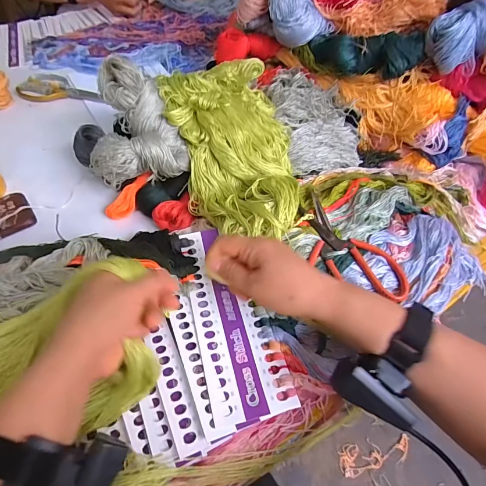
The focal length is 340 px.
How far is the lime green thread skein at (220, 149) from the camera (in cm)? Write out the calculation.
Edge pixels: (225, 62), (278, 239)
Real size ≈ 27.8 cm
Apparent size = √((278 - 225)² + (239 - 62)²) = 185 px
Distance = focal length × real size / apparent size = 340 × 27.8 / 185 = 51.1 cm
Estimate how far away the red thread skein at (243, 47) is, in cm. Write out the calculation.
Edge pixels: (214, 50), (280, 46)
Real size ≈ 13.8 cm
Apparent size = √((280 - 214)² + (50 - 46)²) = 66 px
Distance = focal length × real size / apparent size = 340 × 13.8 / 66 = 71.1 cm
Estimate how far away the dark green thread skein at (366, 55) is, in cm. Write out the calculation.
Edge pixels: (313, 57), (425, 53)
Real size ≈ 20.1 cm
Apparent size = √((425 - 313)² + (57 - 53)²) = 112 px
Distance = focal length × real size / apparent size = 340 × 20.1 / 112 = 61.0 cm
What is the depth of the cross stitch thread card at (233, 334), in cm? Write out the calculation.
Edge pixels: (213, 230), (245, 426)
Real size ≈ 23.2 cm
Apparent size = √((245 - 213)² + (426 - 230)²) = 199 px
Distance = focal length × real size / apparent size = 340 × 23.2 / 199 = 39.6 cm
